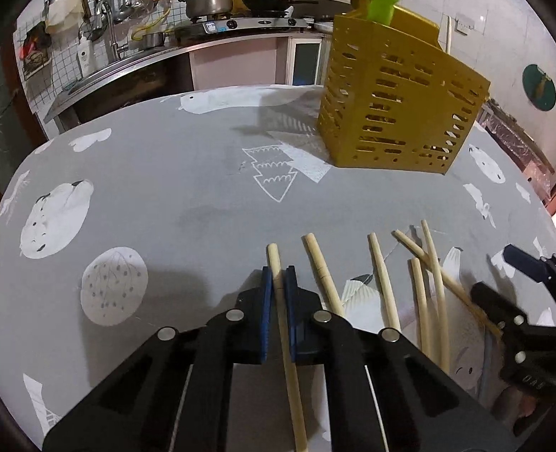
What distance separates the spot at pixel (231, 224) from the spot at pixel (215, 261) (centimetres)? Tell me briefly. -> That's roughly 2.8 cm.
Give me the depth of the spot at pixel (288, 254). I need it in centimetres. Tell me briefly. -> The spot at pixel (288, 254) sits about 13.6 cm away.
Need depth of the spot at pixel (215, 261) from the camera. I need it in centimetres. Tell me briefly. -> Maybe 12.9 cm.
How far into the scene is the spot at pixel (169, 45), counting from the camera (centimetres)? Tell me briefly. -> Estimated at 68.4 cm.
Would you say the spot at pixel (294, 169) or the spot at pixel (166, 86) is farther from the camera? Tell me briefly. -> That's the spot at pixel (166, 86).
Okay, the spot at pixel (231, 224) versus the spot at pixel (343, 183): which one's closer to the camera? Tell me briefly. -> The spot at pixel (231, 224) is closer.
Calculate the distance from the spot at pixel (288, 254) to the spot at pixel (169, 45). I need it in centimetres. Tell me briefly. -> Roughly 116.2 cm in a straight line.
